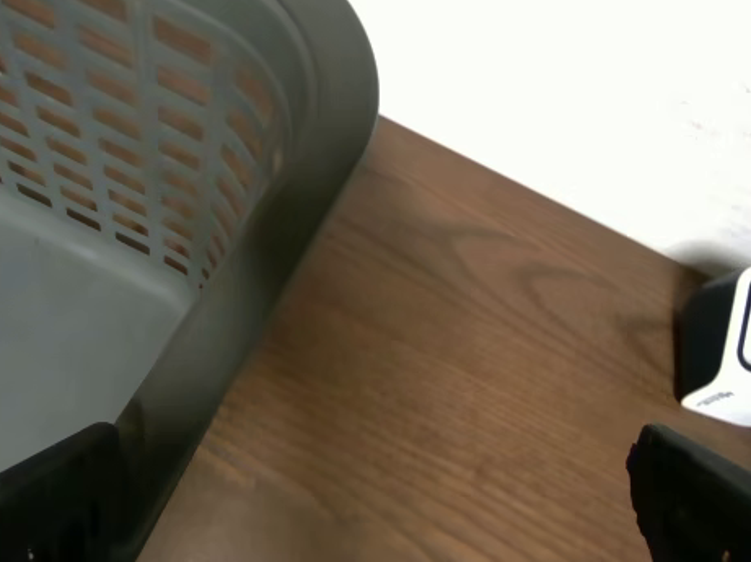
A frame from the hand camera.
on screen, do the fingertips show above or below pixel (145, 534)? Above.
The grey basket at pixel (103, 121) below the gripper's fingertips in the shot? No.
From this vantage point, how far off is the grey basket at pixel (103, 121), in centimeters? 25.9 cm.
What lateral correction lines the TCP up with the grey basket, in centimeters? Left by 13.1 cm.
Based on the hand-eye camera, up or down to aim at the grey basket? Up.
